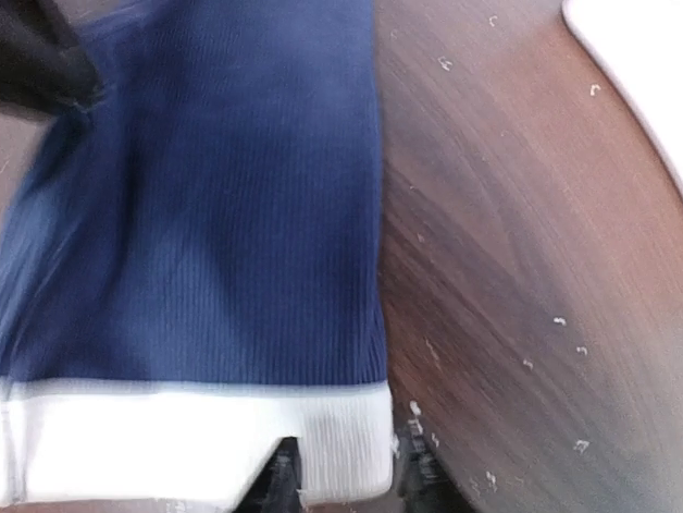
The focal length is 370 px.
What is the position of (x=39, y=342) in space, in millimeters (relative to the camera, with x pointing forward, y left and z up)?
(94, 103, -29)

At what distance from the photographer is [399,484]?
0.122m

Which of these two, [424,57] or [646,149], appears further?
[646,149]

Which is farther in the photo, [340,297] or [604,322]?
[604,322]

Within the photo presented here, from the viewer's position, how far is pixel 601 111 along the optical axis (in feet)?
0.585

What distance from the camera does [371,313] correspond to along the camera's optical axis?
0.128m

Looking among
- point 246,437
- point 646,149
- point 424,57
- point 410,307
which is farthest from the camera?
point 646,149

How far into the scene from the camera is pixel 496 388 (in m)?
0.135

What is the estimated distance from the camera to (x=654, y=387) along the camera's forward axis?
0.154 m

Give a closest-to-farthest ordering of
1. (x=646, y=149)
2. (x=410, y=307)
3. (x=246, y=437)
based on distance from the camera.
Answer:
(x=246, y=437)
(x=410, y=307)
(x=646, y=149)

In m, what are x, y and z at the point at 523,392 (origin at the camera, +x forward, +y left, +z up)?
(0.137, -0.078, -0.058)

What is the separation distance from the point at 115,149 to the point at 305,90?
75mm

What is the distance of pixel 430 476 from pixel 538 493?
0.378 ft

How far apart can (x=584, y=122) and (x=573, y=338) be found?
0.403ft

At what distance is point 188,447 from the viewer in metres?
0.103

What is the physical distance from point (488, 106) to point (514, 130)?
0.68 inches

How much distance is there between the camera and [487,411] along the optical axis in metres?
0.133

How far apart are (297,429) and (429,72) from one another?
0.521 ft

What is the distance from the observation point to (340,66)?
0.142 meters

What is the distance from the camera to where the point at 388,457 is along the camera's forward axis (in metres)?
0.121

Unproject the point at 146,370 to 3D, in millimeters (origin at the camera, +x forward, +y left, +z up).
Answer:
(105, 64, -37)

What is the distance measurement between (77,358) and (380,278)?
0.370 feet

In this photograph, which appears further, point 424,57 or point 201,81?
point 424,57
